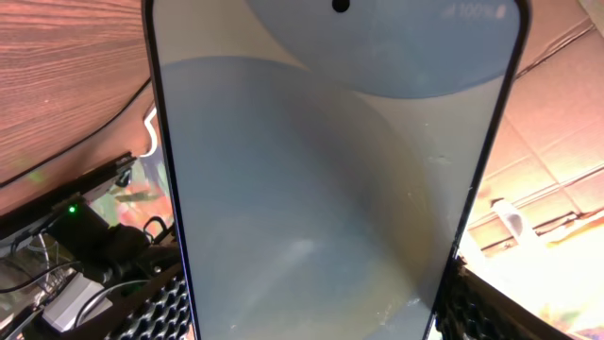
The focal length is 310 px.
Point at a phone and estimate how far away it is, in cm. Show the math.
Pixel: (330, 98)
Opposite edges: (167, 170), (482, 170)
Apparent span = 482 - 167 = 315 px
True span ≈ 7.5 cm
Distance from the camera = focal length * true span / apparent span = 310 * 7.5 / 315 = 7.4 cm
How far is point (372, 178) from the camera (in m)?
0.074
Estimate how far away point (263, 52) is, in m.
0.063
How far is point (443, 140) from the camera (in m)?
0.069
